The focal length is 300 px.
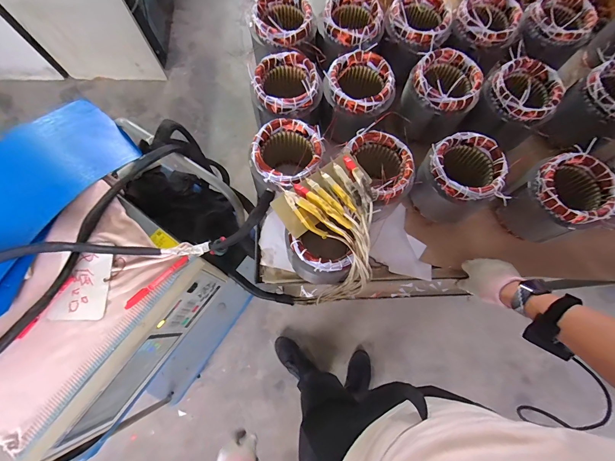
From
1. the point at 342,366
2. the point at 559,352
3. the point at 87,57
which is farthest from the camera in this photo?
the point at 87,57

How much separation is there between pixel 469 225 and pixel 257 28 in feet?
2.210

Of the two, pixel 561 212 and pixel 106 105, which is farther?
pixel 106 105

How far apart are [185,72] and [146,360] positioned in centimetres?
184.5

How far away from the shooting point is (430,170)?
2.004 feet

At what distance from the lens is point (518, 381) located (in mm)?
1410

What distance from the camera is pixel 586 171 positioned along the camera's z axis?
2.064 ft

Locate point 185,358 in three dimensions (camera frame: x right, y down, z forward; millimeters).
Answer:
(-516, 542, 1281)

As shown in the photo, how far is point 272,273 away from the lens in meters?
0.684

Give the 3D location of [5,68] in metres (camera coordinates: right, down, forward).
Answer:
(-1.911, -1.026, 1.914)

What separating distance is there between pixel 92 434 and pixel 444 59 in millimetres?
1159

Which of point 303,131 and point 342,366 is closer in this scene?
point 303,131

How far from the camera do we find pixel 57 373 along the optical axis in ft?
1.800

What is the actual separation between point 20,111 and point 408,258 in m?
2.584

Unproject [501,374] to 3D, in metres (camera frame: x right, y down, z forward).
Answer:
(0.918, 0.680, 1.431)

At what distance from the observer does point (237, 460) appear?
55.3 centimetres

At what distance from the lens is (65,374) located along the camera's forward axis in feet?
1.804

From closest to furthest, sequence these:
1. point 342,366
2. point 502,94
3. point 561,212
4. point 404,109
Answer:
1. point 561,212
2. point 502,94
3. point 404,109
4. point 342,366

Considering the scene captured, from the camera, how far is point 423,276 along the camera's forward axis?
684 mm

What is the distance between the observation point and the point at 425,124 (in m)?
0.717

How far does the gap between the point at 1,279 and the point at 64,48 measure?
5.850ft

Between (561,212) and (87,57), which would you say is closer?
(561,212)

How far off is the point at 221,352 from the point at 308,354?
1.322 ft
